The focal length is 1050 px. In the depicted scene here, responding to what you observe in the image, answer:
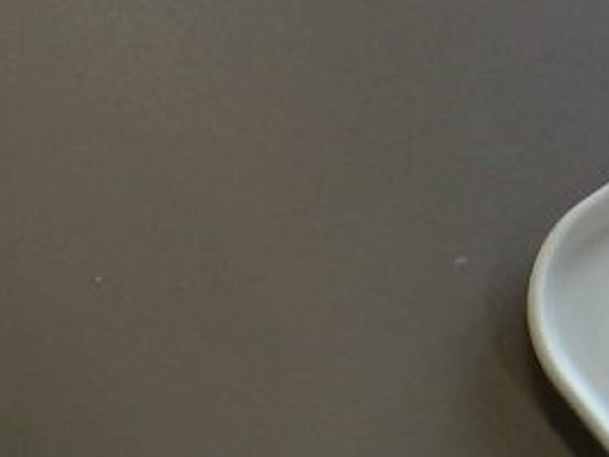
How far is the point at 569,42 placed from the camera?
308 mm

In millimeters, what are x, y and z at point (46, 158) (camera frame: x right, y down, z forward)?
(-72, -20, 291)

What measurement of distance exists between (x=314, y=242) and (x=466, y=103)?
5.8cm

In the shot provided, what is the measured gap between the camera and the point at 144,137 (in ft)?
0.965

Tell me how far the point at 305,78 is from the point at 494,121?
0.053m

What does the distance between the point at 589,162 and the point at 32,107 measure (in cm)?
15.4

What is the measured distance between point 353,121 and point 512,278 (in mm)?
60

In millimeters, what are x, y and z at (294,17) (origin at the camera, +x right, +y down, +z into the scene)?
(-3, -60, 307)

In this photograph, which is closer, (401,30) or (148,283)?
(148,283)

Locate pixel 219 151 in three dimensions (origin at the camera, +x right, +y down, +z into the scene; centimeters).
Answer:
(-2.4, -2.2, 29.4)

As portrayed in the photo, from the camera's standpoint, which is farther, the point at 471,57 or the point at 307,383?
the point at 471,57

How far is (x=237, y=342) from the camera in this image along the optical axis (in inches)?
10.97

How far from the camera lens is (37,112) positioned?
0.966 ft

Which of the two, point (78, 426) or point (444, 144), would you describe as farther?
point (444, 144)

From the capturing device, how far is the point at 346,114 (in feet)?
0.980

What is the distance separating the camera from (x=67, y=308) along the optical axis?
27.9 centimetres

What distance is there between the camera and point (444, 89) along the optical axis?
302 mm

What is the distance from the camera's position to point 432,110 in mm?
301

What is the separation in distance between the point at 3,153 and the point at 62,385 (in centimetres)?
6.9

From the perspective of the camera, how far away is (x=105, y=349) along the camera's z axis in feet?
0.907

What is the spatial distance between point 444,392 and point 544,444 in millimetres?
28
